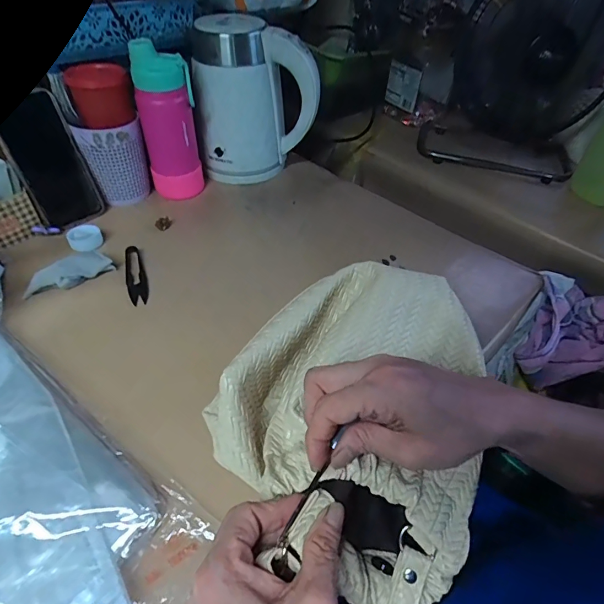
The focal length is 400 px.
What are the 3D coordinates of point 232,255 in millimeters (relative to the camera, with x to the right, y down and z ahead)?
(-92, -61, 535)

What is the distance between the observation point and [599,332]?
1.623ft

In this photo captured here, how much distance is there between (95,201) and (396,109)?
680 mm

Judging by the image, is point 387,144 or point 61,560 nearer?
point 61,560

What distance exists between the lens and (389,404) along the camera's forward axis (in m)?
0.23

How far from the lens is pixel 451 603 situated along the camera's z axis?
256 mm

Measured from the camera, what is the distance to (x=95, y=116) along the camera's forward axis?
0.55m

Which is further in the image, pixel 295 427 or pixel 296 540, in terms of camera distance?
pixel 295 427

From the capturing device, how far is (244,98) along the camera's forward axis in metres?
0.60

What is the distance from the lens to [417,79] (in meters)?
0.83

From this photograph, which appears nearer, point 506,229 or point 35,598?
point 35,598

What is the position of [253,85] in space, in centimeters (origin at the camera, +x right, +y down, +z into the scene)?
(-7.2, -31.9, 59.5)

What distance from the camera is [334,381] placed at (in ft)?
0.87

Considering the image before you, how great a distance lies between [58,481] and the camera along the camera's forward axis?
323 mm

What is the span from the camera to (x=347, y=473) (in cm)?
26.7

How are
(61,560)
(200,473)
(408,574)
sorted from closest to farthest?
(408,574)
(61,560)
(200,473)

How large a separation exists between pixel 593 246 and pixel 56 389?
0.78 meters

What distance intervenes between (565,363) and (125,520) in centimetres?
52.0

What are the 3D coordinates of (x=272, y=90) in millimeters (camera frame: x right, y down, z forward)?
(-45, -323, 615)

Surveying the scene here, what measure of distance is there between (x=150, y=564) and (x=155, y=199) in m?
0.51

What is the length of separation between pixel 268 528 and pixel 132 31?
67.2 cm

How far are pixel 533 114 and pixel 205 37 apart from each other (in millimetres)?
590

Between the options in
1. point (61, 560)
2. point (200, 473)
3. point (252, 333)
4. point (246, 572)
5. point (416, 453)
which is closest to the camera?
point (246, 572)
